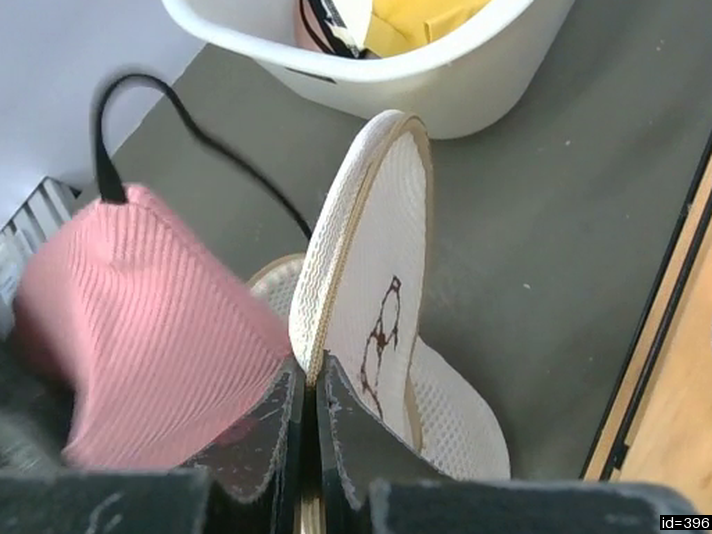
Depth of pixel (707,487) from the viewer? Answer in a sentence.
From the look of it, pixel (707,487) is 18.5 centimetres from the camera.

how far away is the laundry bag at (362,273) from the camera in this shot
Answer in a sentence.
Relative to the camera, the laundry bag at (362,273) sits at a depth of 15.5 centimetres.

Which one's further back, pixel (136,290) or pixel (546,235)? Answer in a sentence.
Depth comparison of pixel (136,290) and pixel (546,235): the farther is pixel (546,235).

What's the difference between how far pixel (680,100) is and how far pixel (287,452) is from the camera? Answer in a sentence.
Measured from the camera, pixel (680,100) sits behind pixel (287,452) by 29.0 centimetres.

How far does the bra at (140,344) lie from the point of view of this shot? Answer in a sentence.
The distance from the camera to the bra at (140,344) is 13.3 centimetres.

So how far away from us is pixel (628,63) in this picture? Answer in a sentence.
From the viewpoint of this photo, pixel (628,63) is 39.3 centimetres away.

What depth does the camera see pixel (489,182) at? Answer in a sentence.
The camera sees pixel (489,182) at a depth of 41.2 centimetres.

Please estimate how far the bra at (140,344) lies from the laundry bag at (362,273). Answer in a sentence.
The straight-line distance between the bra at (140,344) and the laundry bag at (362,273) is 6.2 centimetres.

